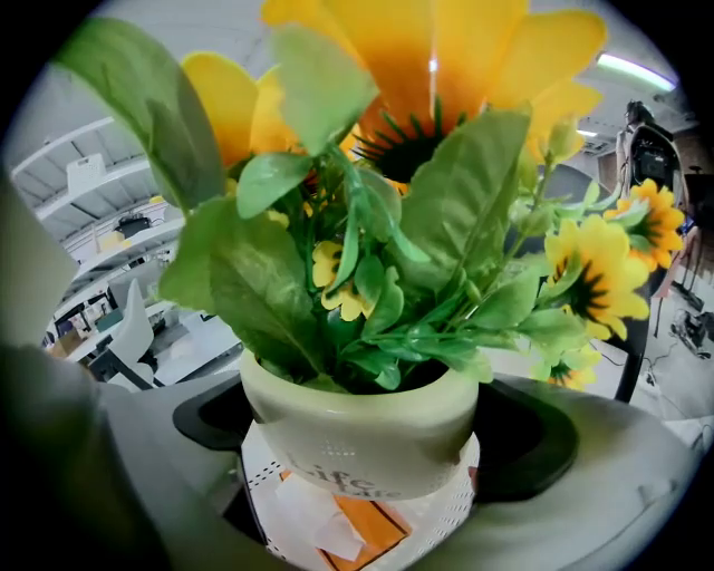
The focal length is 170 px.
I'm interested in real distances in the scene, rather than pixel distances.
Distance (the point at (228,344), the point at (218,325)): 0.17m
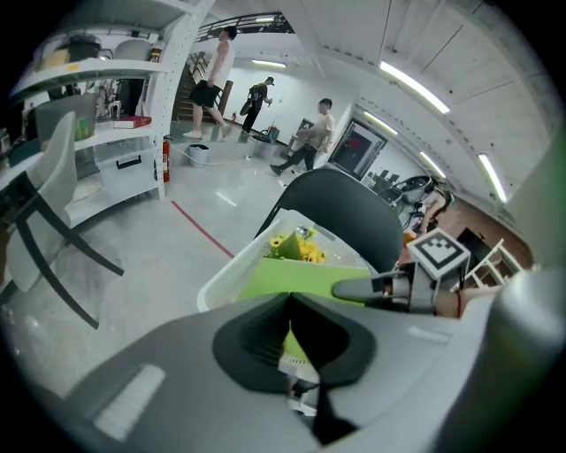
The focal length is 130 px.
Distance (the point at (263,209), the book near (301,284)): 1.33m
